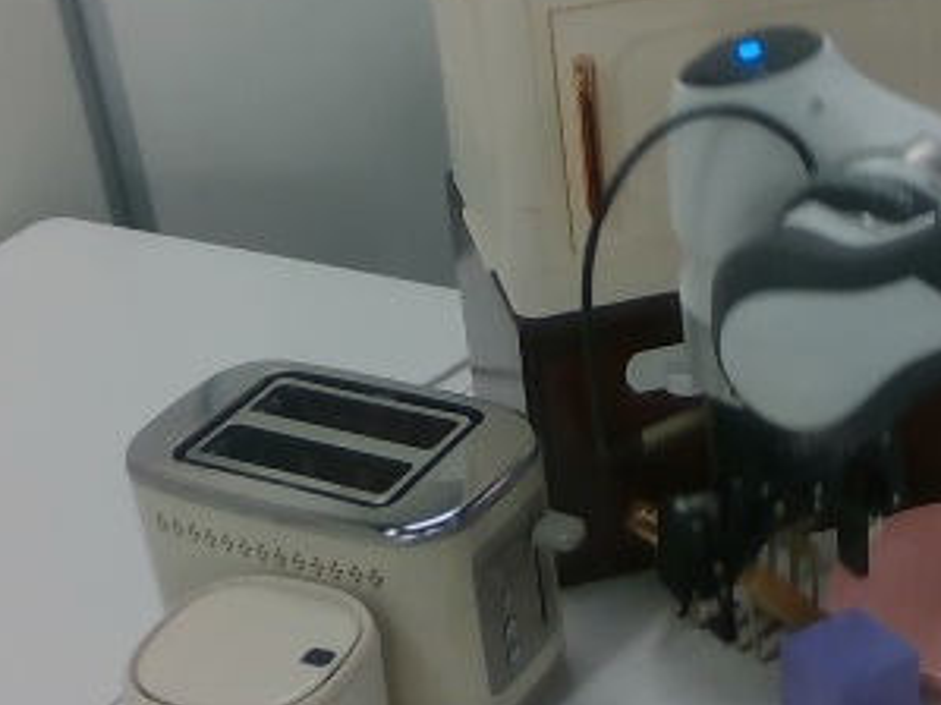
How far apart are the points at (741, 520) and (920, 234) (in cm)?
29.9
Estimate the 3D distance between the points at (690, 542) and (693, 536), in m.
0.004
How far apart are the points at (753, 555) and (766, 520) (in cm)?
2.3
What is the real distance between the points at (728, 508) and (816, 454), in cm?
5.9
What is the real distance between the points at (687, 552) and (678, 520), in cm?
1.9
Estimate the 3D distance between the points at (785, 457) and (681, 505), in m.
0.065
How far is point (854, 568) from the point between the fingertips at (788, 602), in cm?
4.4
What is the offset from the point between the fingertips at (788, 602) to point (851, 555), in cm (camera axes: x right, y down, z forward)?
3.7, -2.7, 0.5
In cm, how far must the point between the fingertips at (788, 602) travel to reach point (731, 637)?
4.7
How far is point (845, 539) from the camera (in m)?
1.100
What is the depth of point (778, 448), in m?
0.980
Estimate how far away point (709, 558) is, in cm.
105.5
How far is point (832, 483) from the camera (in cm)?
104.7
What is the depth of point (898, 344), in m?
0.775
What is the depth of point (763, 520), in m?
1.023
